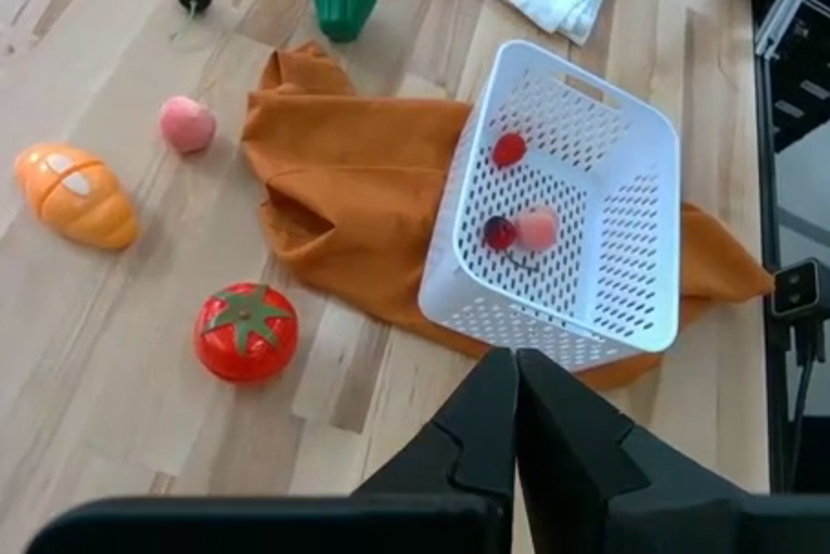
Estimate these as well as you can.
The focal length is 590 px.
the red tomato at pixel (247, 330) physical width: 5.0 cm.
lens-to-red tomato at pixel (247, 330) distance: 30.7 cm.
